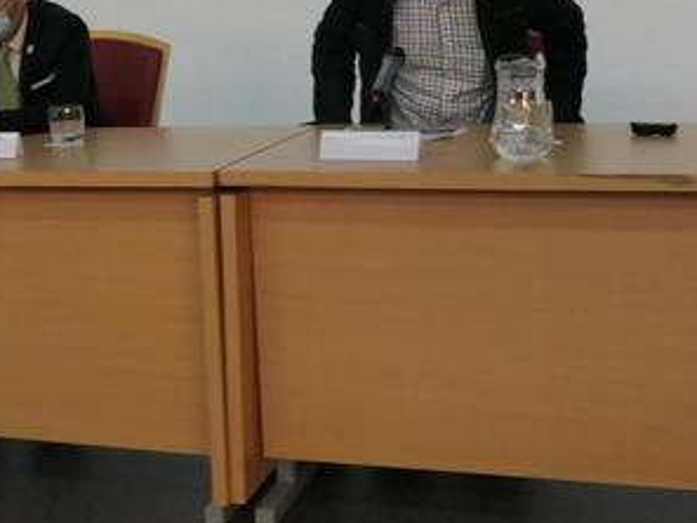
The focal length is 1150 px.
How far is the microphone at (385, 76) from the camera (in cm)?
201.0
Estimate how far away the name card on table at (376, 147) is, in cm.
174.1
